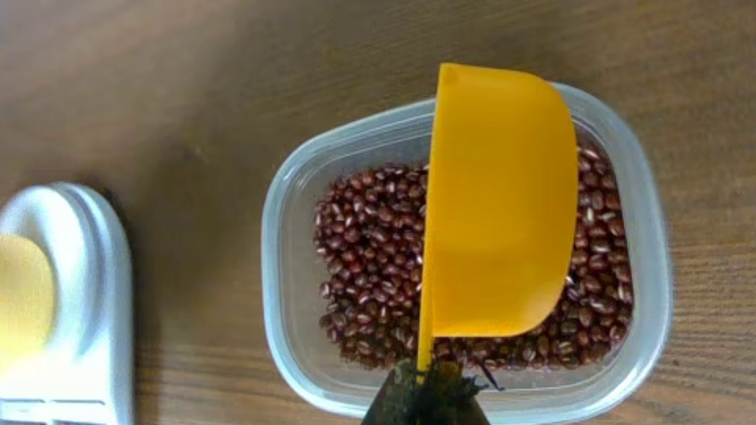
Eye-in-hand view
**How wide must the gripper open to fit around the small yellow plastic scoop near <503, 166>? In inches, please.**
A gripper closing on the small yellow plastic scoop near <503, 166> needs an opening of about 1.1in.

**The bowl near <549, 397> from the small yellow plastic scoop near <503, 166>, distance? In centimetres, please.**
In the real scene, the bowl near <549, 397> and the small yellow plastic scoop near <503, 166> are separated by 10.2cm, point to point.

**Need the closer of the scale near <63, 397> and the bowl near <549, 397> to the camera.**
In the comparison between the scale near <63, 397> and the bowl near <549, 397>, the closer to the camera is the bowl.

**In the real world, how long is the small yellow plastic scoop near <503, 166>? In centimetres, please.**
Physically, the small yellow plastic scoop near <503, 166> is about 5.4cm in length.

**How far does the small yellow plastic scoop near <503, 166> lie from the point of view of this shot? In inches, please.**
The small yellow plastic scoop near <503, 166> lies at roughly 3.8in from the camera.

